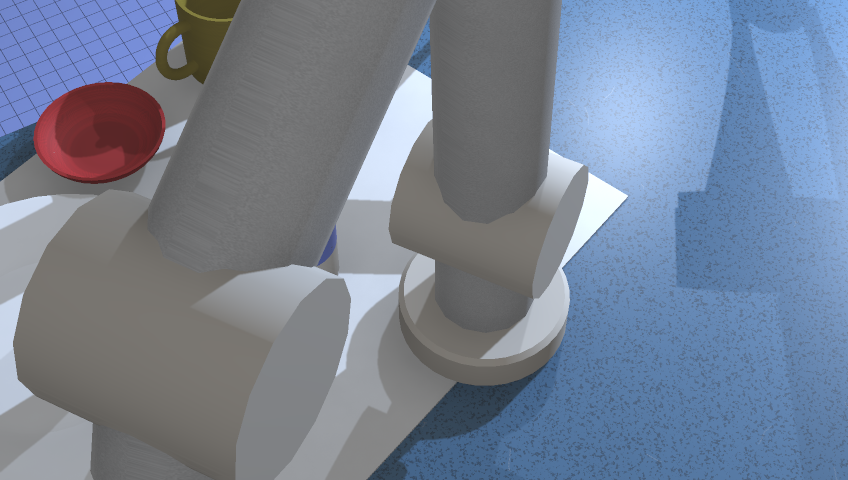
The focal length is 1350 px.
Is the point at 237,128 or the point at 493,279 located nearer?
the point at 237,128

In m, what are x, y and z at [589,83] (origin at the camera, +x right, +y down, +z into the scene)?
(0.146, -0.138, 1.188)

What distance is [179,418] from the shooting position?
53.2 centimetres

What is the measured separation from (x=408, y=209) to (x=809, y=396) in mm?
341

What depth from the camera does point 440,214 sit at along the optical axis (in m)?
0.891

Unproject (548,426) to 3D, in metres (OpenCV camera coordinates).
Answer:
(0.091, 0.136, 0.985)

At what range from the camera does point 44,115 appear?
1.129 metres

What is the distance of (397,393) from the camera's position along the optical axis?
99.9cm

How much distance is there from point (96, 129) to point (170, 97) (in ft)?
0.232

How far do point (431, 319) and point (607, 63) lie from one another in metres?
0.338

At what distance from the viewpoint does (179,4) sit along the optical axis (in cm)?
112.3

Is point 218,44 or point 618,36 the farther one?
point 618,36

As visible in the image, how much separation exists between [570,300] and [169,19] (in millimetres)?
1447

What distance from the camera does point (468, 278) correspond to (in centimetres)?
93.9

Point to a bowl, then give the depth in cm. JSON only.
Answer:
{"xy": [100, 132], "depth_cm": 114.6}

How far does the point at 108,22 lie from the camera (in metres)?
2.314

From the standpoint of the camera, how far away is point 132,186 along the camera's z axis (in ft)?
3.663

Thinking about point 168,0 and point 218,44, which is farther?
point 168,0
